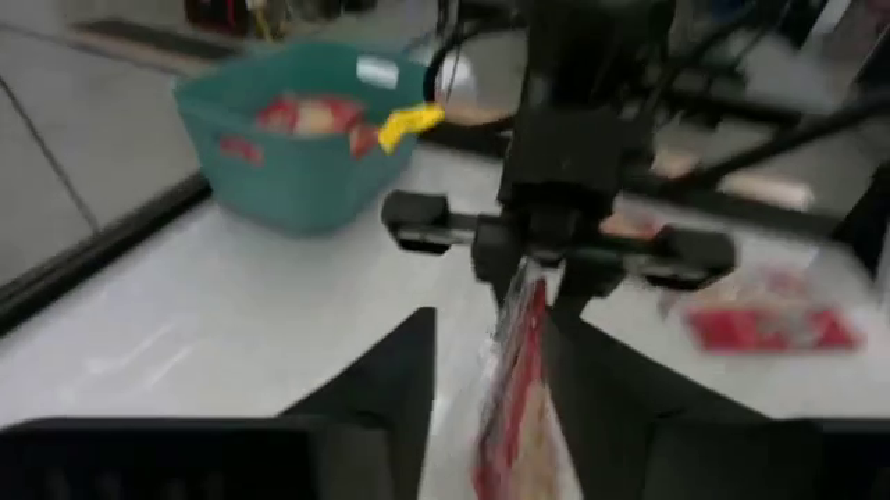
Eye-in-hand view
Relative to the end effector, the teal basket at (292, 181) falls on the left.
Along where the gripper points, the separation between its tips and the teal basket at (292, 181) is 30 centimeters.
